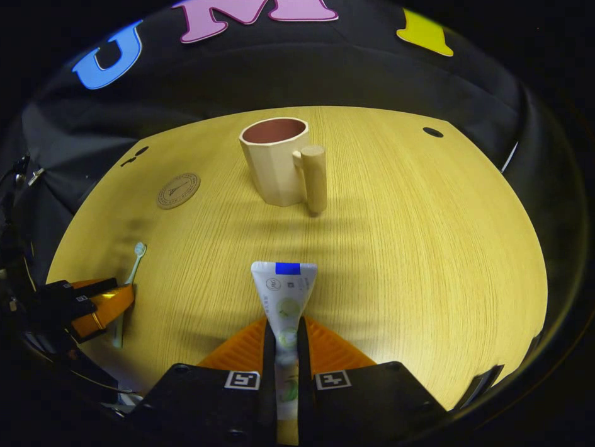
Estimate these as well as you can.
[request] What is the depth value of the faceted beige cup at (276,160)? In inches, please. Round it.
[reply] approx. 8 inches
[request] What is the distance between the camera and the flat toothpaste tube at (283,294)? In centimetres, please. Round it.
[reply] approx. 12 centimetres
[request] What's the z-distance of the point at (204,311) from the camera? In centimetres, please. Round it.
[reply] approx. 17 centimetres
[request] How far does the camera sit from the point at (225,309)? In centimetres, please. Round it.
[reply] approx. 18 centimetres
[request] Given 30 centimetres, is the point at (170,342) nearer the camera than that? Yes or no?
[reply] yes
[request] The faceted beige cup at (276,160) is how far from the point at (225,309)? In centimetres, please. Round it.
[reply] approx. 18 centimetres
